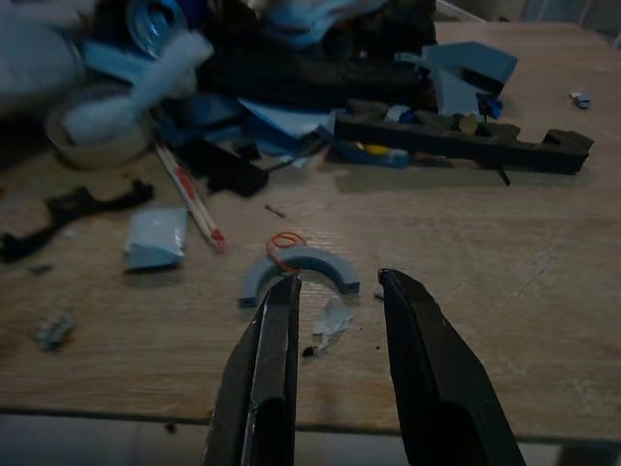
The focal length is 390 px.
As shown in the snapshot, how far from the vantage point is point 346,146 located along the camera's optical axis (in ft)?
1.07

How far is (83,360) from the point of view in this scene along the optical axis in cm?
19.4

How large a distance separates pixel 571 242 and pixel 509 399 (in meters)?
0.12

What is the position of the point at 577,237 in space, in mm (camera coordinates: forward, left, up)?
(253, -173, -6)

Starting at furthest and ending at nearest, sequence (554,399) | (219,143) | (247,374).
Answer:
(219,143)
(554,399)
(247,374)

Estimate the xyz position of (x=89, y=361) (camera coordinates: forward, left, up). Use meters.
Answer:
(0.194, 0.110, -0.066)

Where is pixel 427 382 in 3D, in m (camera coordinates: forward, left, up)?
(0.072, -0.021, -0.028)

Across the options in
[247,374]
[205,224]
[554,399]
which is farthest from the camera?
[205,224]

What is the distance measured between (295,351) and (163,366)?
5.46 inches

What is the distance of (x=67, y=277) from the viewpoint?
23.3cm

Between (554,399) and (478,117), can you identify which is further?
(478,117)

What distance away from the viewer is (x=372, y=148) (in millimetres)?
321

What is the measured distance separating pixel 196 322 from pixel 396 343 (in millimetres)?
145

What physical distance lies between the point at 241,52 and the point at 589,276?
321 millimetres

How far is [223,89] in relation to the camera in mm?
337

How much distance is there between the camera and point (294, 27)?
1.274 ft

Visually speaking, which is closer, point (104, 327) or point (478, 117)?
point (104, 327)

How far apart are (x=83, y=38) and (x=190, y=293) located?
0.968ft

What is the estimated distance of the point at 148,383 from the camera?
18.6cm

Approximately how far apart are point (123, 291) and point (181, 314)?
0.133ft

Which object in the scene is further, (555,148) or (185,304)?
(555,148)

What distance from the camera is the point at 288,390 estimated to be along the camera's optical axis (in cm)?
7.0

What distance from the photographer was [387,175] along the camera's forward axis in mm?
311
